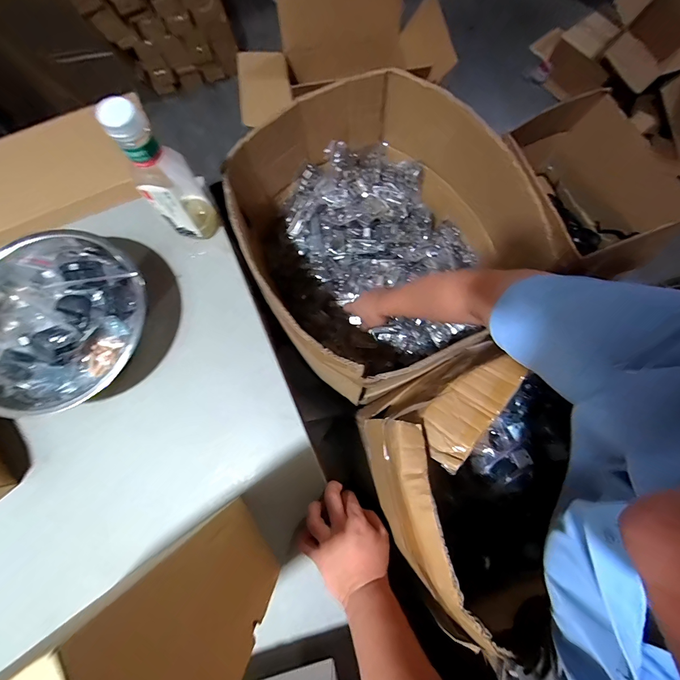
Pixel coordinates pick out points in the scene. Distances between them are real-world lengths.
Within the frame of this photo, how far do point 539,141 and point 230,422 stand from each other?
0.881m

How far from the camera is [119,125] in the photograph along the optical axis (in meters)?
0.343

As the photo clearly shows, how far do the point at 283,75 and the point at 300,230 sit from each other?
0.452 meters

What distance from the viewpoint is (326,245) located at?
28.13 inches

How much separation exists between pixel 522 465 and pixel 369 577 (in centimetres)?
44.9

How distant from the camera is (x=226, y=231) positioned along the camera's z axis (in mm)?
536

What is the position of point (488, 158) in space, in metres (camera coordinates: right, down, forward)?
(0.223, -0.274, 0.493)

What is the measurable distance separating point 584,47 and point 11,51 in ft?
8.201

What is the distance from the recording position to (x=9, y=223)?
0.733 meters

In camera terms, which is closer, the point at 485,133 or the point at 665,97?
the point at 485,133

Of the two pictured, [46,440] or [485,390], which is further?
[46,440]

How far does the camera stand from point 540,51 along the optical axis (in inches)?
75.07

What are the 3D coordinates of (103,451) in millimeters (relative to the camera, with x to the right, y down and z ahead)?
(-335, 159, 464)

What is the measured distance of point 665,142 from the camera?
130.4 cm

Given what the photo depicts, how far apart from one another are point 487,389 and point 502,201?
32.2 centimetres

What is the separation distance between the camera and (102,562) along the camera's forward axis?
432mm

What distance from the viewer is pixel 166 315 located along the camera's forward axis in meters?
0.501

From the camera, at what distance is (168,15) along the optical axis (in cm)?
140.5

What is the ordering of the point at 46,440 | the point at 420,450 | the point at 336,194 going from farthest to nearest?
the point at 336,194, the point at 46,440, the point at 420,450

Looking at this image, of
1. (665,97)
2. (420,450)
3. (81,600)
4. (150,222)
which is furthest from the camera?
(665,97)

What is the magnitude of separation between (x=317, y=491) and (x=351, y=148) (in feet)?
2.077

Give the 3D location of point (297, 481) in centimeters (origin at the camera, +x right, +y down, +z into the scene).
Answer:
(-5.9, 19.3, 44.7)

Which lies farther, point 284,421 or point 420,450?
point 284,421
